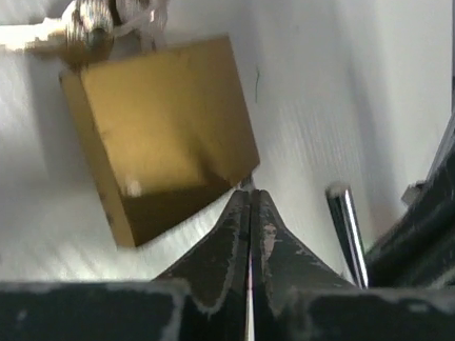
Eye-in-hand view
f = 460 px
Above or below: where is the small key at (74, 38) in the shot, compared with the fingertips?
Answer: above
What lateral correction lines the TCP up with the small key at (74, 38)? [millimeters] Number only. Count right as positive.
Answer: -47
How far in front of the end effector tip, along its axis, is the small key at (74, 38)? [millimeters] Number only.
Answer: 18
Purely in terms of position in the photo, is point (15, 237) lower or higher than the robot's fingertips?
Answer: lower
